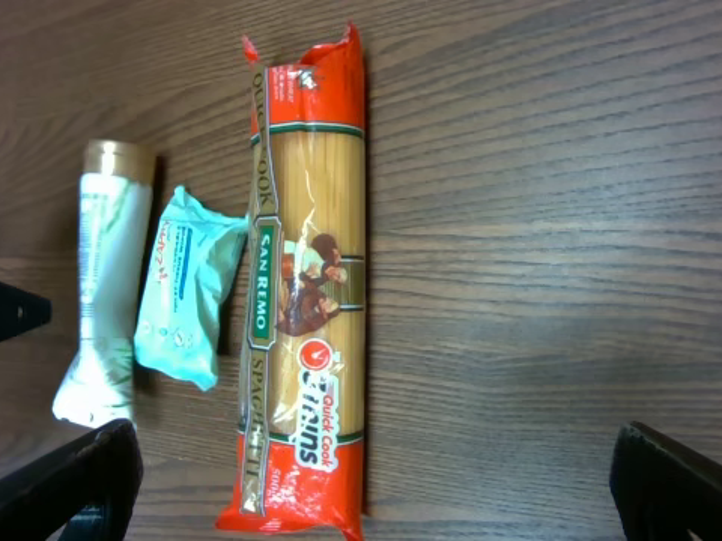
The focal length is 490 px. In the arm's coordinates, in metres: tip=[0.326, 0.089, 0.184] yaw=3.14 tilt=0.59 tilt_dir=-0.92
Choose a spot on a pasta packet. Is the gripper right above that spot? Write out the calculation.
Pasta packet: pixel (303, 352)
Where the gripper would land: (504, 340)
Offset right in the image ~ -0.109 m
Offset up in the image ~ -0.008 m
Image right, in the arm's axes = (cos(yaw), sin(yaw)) = (cos(3.14), sin(3.14)) = (-1.000, 0.002)
Image up, in the arm's axes = (-sin(yaw), cos(yaw)) = (-0.002, -1.000)
Move = offset right * image right + offset up * image up = -0.109 * (-1.000, 0.002) + (-0.008) * (-0.002, -1.000) = (0.109, 0.008) m
New position = tip + move = (0.326, 0.089) + (0.109, 0.008) = (0.435, 0.097) m
Length of the move = sqrt(0.109**2 + 0.008**2) = 0.109 m
Lined up (within 0.02 m)? 0.109 >= 0.02, so no
